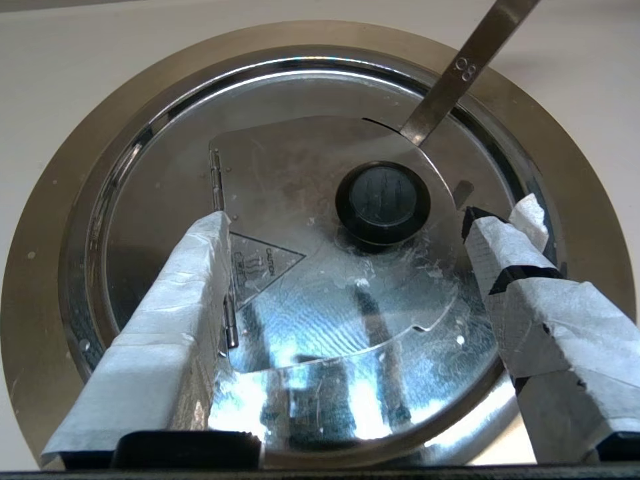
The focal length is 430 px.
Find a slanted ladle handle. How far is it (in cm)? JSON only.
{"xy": [460, 73], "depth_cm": 19.9}
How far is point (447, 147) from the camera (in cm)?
23.3
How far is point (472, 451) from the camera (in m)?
0.167
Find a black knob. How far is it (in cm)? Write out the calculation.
Position in the image: (384, 199)
Opposite edges: (340, 220), (425, 184)
Apparent size = sqrt((425 - 340)^2 + (220 - 184)^2) = 92 px
True size ≈ 4.3 cm
Distance = focal length * true size / apparent size = 430 * 4.3 / 92 = 20.1 cm
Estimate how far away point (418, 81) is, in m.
0.248
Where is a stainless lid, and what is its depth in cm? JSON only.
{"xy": [300, 299], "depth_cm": 19.7}
